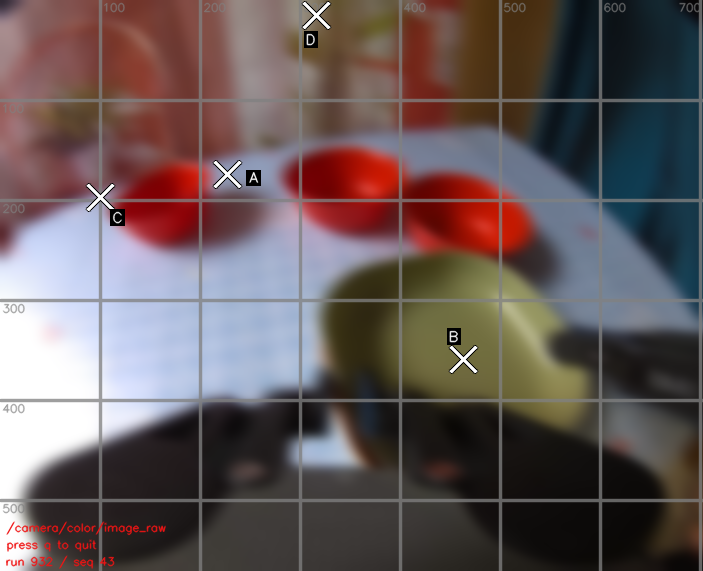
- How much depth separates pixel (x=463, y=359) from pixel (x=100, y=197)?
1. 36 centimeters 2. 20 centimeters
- 2
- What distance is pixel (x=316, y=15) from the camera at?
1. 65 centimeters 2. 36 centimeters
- 2
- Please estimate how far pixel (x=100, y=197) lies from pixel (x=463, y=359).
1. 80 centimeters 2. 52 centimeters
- 2
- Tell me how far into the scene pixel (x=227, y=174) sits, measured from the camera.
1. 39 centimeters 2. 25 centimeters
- 1
